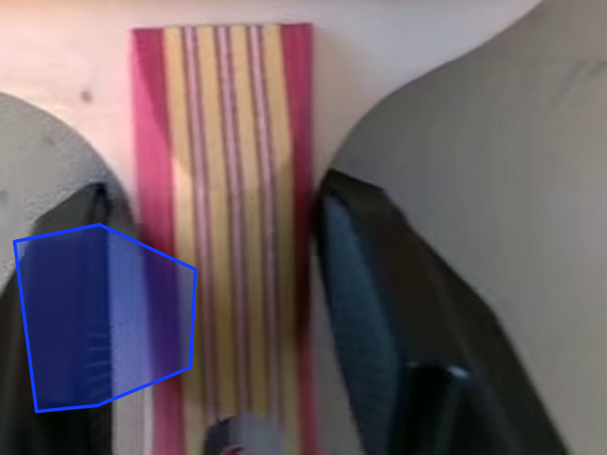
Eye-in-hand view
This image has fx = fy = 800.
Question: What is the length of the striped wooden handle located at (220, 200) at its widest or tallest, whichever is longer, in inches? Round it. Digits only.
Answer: 2

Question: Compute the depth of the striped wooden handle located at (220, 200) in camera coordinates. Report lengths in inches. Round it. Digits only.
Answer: 4

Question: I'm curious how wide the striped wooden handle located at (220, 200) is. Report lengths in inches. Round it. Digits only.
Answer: 1

